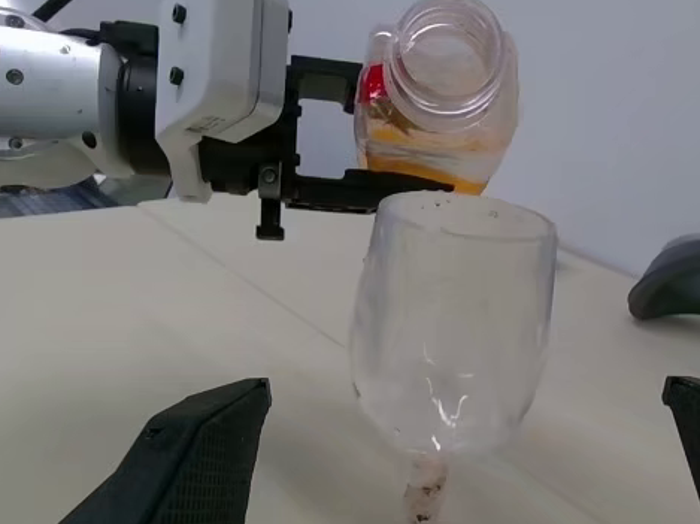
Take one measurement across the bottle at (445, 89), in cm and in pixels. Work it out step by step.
Real span ≈ 6.0 cm
Edge pixels: (362, 68), (517, 107)
Span in the image = √((517 − 362)² + (107 − 68)²) = 160 px
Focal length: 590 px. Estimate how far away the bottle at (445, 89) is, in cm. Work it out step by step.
Depth = focal length × real span ÷ span in the image = 590 × 6.0 ÷ 160 = 22.1 cm
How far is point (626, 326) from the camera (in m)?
0.563
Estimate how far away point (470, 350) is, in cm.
19.3
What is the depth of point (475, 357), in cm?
19.4
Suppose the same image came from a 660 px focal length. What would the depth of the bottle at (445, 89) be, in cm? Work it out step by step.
Depth = focal length × real span ÷ span in the image = 660 × 6.0 ÷ 160 = 24.8 cm
